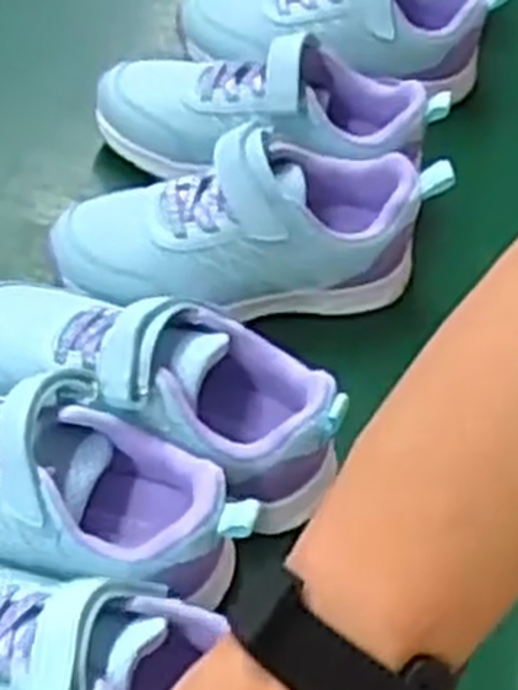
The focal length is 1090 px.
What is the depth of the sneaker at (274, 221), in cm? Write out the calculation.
Opposite edges: (56, 219), (413, 268)
Actual span across the line of sight ≈ 18.2 cm
Apparent span = √((413 - 56)² + (268 - 219)²) = 360 px
Depth = focal length · actual span / apparent span = 1090 · 18.2 / 360 = 55.1 cm
